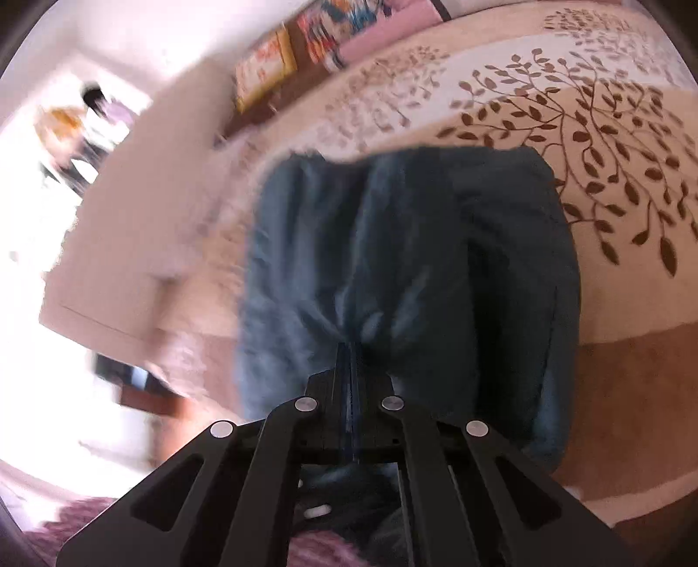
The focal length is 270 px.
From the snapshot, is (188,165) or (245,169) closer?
(245,169)

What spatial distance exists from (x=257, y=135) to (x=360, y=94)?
0.614 metres

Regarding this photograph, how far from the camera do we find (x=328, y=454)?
0.065 m

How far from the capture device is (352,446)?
0.067 metres

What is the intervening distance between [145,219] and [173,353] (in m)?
0.674

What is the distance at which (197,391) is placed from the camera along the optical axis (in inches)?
19.80

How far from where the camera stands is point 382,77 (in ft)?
1.666

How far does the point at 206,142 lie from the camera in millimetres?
1147

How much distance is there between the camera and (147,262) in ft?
3.046

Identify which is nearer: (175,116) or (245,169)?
(245,169)

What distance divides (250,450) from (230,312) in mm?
480

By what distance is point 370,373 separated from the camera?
0.324 feet

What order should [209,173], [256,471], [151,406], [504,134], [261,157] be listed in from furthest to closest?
[151,406], [209,173], [261,157], [504,134], [256,471]

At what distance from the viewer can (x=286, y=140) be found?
696 mm

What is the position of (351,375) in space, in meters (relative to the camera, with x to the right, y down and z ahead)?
(0.002, 0.034, 0.097)

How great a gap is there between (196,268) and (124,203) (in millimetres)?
599

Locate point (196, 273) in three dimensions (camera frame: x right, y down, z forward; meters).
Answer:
(-0.463, -0.038, 0.744)
